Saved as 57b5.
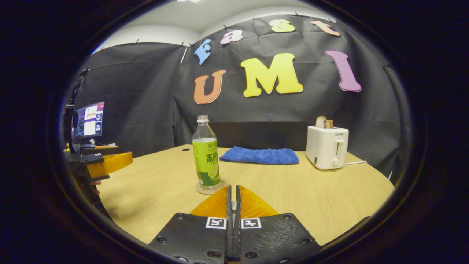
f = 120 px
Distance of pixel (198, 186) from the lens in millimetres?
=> That's 292 millimetres.
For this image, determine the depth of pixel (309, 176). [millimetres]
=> That's 305 millimetres.
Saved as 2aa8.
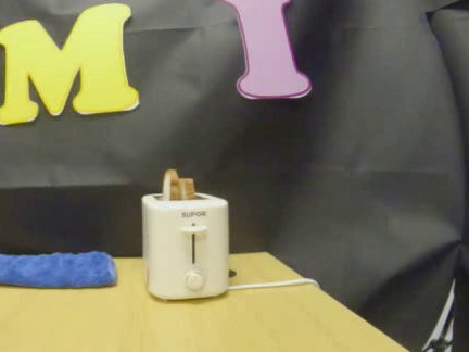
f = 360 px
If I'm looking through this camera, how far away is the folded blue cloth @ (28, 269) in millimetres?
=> 536 millimetres or so.
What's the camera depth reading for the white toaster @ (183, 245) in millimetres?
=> Estimated at 488 millimetres.
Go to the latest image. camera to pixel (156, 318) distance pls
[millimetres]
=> 419 millimetres.
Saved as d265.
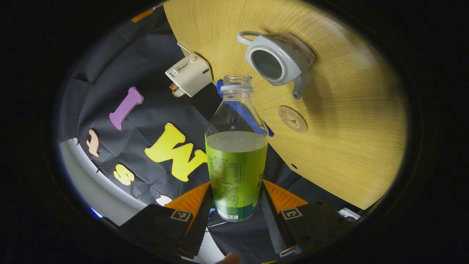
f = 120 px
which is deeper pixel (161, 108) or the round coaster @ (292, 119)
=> Farther: pixel (161, 108)
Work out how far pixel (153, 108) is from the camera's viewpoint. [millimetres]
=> Looks like 540 millimetres.
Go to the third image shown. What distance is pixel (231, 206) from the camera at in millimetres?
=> About 105 millimetres from the camera.
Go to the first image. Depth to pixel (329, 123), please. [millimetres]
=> Roughly 357 millimetres.
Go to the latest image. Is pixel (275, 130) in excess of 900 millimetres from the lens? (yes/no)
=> No.
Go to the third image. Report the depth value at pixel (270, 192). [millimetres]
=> 106 millimetres or so.
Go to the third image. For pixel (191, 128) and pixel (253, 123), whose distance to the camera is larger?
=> Pixel (191, 128) sits farther back.
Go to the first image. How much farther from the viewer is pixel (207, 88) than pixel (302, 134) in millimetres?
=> by 289 millimetres
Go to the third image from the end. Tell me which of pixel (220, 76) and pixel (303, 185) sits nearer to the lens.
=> The nearer one is pixel (303, 185).
